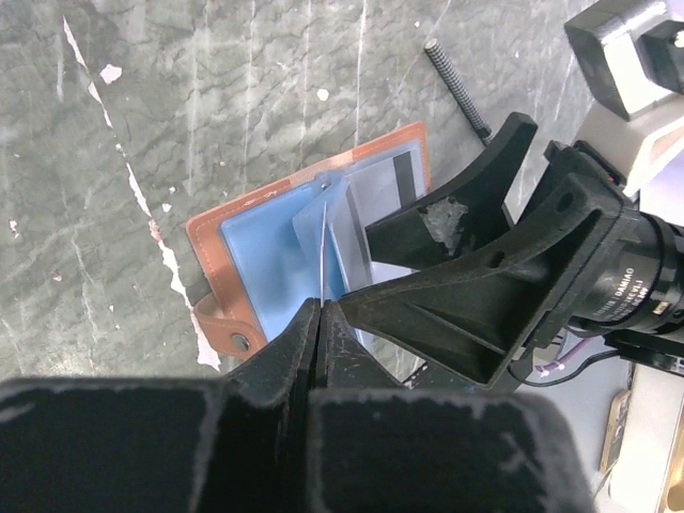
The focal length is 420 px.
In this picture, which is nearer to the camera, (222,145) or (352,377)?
(352,377)

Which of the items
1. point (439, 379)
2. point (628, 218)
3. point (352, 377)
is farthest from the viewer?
point (439, 379)

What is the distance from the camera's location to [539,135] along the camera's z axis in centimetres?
41.4

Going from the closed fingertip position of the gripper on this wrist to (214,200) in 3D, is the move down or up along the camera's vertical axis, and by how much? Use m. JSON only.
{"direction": "up", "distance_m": 0.049}

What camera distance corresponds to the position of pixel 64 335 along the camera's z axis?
7.03 inches

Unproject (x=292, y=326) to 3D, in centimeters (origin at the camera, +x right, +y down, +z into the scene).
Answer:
(-1.3, 1.8, 11.3)

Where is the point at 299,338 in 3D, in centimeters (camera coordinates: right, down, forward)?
(-1.0, 2.0, 10.4)

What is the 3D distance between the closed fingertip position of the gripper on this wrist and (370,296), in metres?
0.045

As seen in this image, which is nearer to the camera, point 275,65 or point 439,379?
point 275,65

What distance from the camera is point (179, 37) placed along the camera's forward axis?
7.45 inches

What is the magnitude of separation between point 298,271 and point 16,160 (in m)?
0.135

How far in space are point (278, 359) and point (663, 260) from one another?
181 millimetres

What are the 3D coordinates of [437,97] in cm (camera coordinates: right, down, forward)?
(7.1, -11.9, 30.8)

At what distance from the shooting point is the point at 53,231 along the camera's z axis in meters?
0.170

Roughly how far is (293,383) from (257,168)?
0.548ft

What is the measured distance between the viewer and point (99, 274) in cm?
18.4

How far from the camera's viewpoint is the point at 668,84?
0.503ft

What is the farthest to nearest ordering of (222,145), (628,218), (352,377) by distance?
1. (222,145)
2. (628,218)
3. (352,377)

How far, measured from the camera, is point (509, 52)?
0.358 metres

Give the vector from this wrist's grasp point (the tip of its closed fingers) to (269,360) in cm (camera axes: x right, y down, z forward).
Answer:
(-1.7, 0.3, -5.9)

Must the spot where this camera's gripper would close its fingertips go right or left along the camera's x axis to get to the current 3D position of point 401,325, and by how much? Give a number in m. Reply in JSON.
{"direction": "right", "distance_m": 0.027}

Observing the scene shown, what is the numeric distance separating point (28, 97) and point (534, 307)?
21.4 centimetres

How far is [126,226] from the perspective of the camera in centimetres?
18.8

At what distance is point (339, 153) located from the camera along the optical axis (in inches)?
10.14

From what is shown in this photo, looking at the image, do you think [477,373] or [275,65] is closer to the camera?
[477,373]

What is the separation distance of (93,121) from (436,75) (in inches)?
9.03
